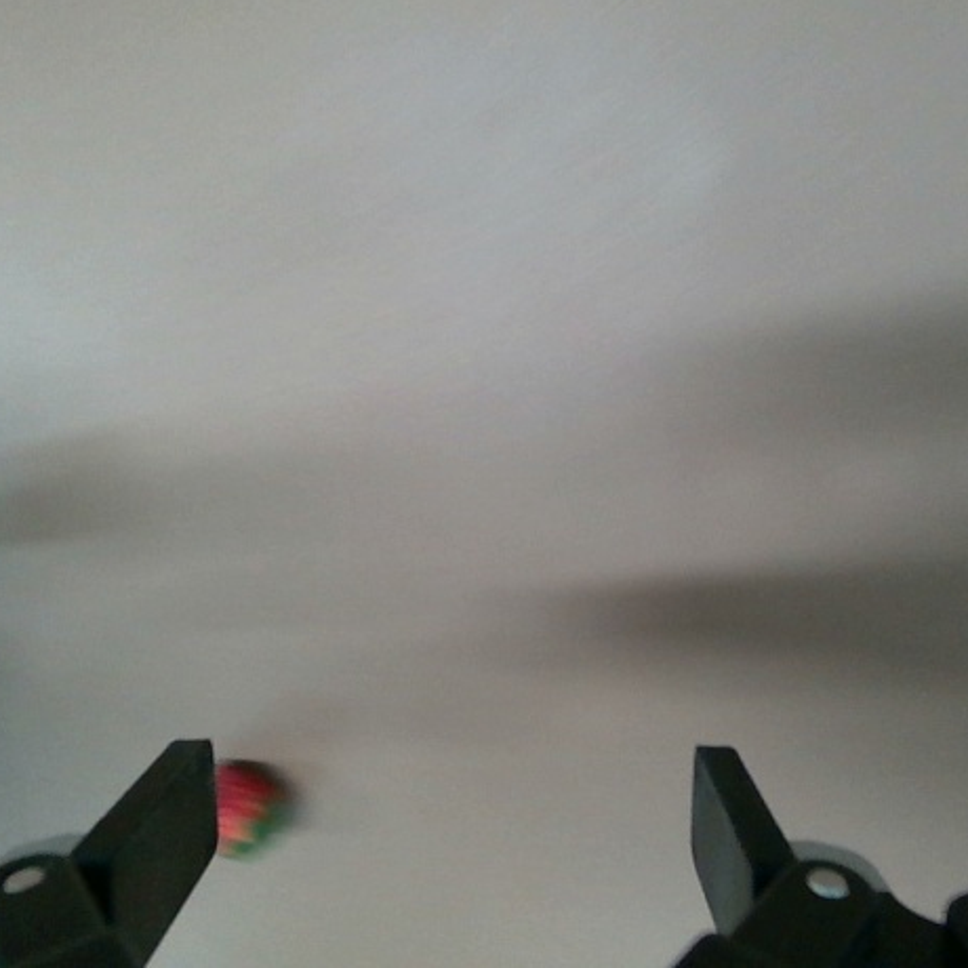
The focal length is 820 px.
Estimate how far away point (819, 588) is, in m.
0.242
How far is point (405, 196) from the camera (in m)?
0.252
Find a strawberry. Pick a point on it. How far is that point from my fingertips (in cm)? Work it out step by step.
Where the fingertips would meet: pixel (463, 762), depth ~ 16.4 cm
Strawberry: pixel (249, 804), depth ~ 32.3 cm
Forward = object depth - fingertip depth = 32.3 - 16.4 = 15.9 cm
Right of the fingertips ~ -9.6 cm
Down from the fingertips ~ 7.5 cm
Distance = sqrt(forward**2 + right**2 + down**2) = sqrt(15.9**2 + (-9.6)**2 + 7.5**2) = 20.0 cm
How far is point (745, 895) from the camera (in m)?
0.115
